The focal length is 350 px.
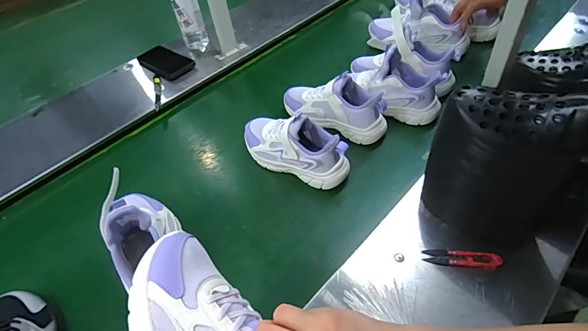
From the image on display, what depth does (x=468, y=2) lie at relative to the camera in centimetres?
73.4

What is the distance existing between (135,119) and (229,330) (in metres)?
0.600

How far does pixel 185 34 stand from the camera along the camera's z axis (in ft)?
3.038

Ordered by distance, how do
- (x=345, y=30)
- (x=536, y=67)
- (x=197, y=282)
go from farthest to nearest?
1. (x=345, y=30)
2. (x=536, y=67)
3. (x=197, y=282)

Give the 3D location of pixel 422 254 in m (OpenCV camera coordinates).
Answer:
(0.187, 0.130, 0.504)

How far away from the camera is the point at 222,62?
0.924 m

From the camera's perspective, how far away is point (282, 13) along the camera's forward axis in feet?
3.561

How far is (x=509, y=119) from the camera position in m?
0.398

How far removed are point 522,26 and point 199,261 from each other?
1.446 ft

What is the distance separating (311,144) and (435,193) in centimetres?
24.3

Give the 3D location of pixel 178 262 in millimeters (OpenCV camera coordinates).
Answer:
(-111, 93, 345)

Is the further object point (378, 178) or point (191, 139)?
point (191, 139)

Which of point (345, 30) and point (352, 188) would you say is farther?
point (345, 30)

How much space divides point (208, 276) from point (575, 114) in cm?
41.9

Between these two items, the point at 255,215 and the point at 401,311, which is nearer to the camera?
the point at 401,311

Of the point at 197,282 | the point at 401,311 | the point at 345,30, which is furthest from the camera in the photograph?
the point at 345,30

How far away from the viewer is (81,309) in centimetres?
54.7

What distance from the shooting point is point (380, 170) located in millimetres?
648

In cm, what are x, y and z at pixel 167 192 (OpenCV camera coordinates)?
(-23.9, 5.2, 67.6)

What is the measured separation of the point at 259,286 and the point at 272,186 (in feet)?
0.619

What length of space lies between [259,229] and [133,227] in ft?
0.628

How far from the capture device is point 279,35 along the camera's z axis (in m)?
0.973

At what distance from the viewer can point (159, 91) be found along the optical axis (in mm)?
826
